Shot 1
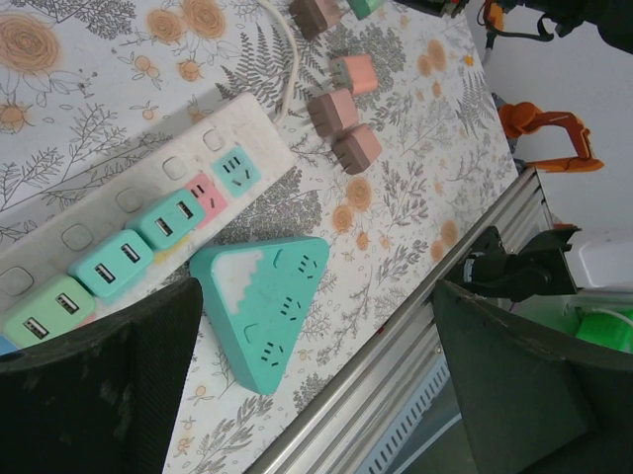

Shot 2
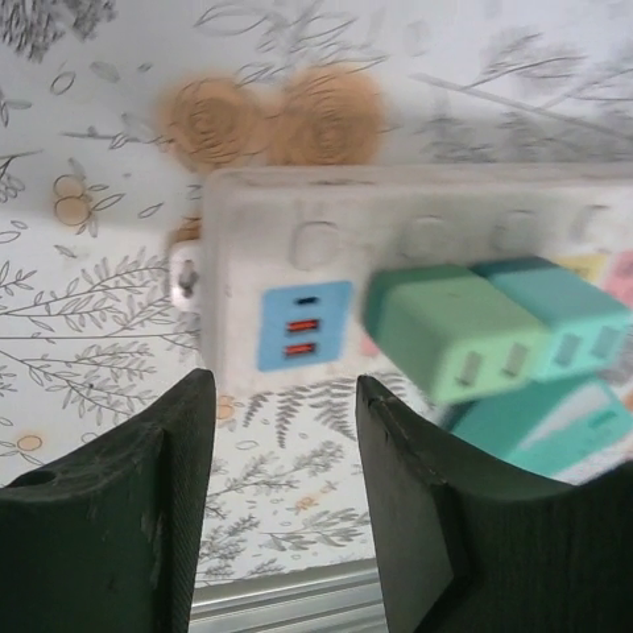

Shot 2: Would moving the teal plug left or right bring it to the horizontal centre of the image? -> left
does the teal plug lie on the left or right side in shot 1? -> left
